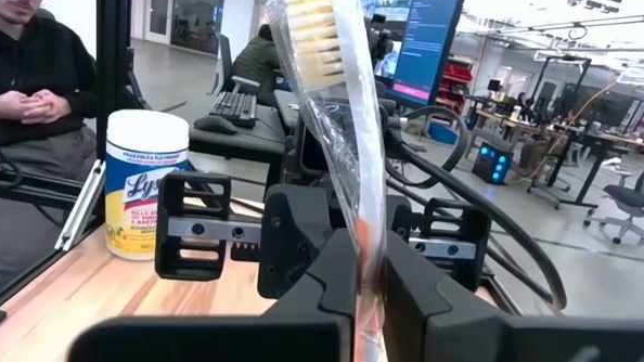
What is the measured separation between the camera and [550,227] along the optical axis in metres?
3.659

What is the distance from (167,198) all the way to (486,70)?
597.3cm

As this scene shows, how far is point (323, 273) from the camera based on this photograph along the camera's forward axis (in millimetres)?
75

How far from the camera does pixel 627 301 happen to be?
8.258 feet

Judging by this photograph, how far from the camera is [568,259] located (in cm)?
300.8

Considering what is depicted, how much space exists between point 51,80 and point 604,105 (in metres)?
5.033

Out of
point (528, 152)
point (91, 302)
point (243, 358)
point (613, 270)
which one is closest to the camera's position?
point (243, 358)

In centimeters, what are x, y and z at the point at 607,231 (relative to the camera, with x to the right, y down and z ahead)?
(327.5, 57.7, 390.2)

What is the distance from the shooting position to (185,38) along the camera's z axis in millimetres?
5144

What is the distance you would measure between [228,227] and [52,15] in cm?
142.7

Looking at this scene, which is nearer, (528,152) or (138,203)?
(138,203)

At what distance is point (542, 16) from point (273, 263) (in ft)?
20.332

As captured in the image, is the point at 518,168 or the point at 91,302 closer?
the point at 91,302

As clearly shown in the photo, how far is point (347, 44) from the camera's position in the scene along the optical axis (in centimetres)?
8.3

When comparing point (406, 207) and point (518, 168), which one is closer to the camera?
point (406, 207)

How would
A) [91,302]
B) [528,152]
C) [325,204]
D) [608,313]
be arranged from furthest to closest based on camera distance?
[528,152] → [608,313] → [91,302] → [325,204]

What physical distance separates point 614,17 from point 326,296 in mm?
6277

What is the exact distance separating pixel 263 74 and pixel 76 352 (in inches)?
122.90

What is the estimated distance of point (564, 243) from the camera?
332.4 cm

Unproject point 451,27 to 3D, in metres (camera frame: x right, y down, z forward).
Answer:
(0.310, -0.367, 0.833)

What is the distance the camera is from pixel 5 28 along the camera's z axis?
103.7cm

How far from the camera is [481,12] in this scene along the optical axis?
203.91 inches

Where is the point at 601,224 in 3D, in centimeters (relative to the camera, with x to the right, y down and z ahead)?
(331.9, 52.1, 405.1)
